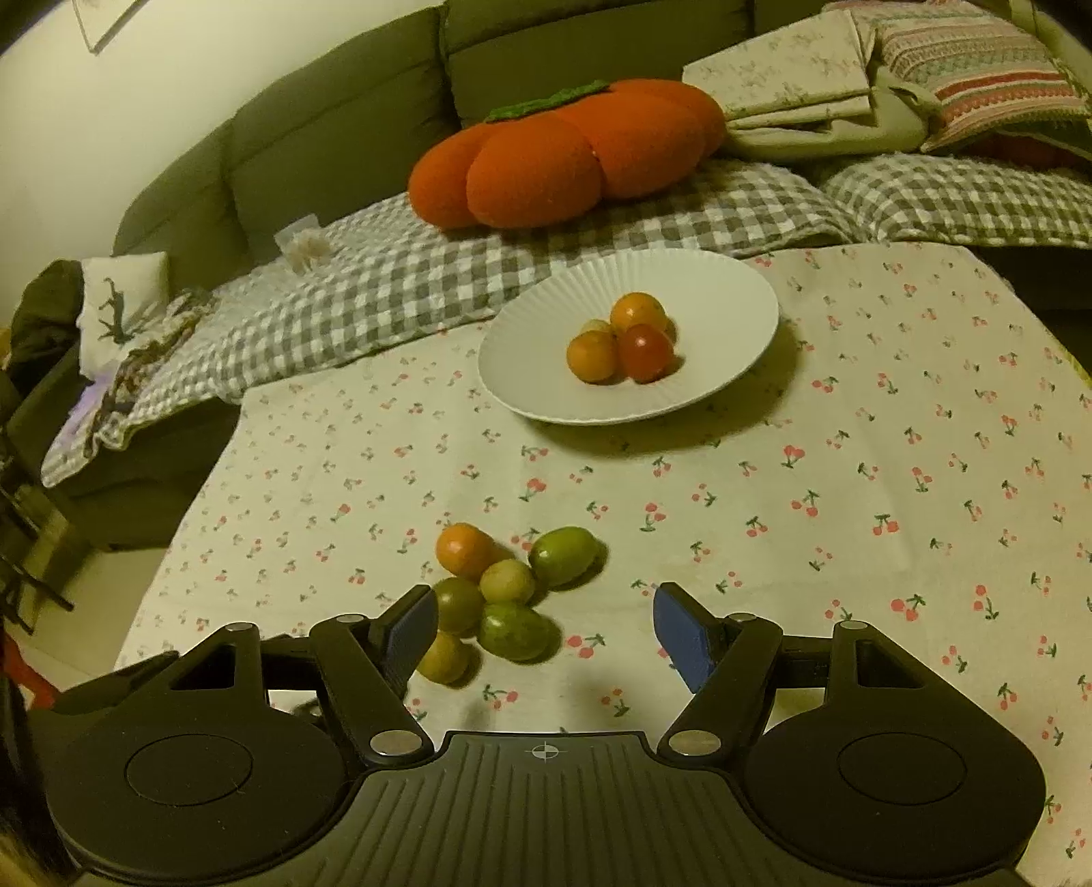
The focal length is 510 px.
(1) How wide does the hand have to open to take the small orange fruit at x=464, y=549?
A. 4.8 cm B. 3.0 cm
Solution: B
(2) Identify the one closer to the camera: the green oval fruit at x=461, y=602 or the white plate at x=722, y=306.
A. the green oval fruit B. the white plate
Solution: A
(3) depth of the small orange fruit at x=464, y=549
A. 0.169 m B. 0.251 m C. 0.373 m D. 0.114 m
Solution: B
